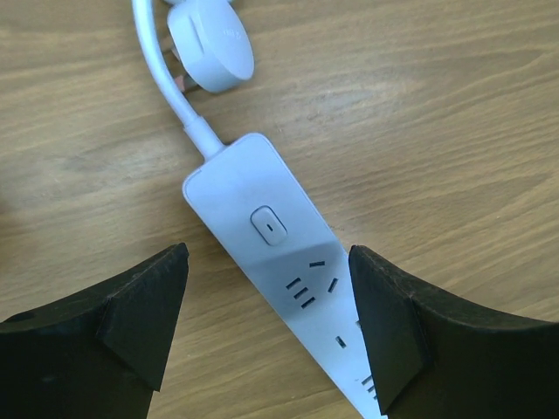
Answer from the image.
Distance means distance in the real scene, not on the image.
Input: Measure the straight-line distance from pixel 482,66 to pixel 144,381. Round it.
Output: around 22 centimeters
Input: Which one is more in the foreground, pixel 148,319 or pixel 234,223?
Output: pixel 148,319
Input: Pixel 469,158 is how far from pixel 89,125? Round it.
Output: around 20 centimeters
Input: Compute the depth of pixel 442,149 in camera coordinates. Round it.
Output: around 19 centimeters
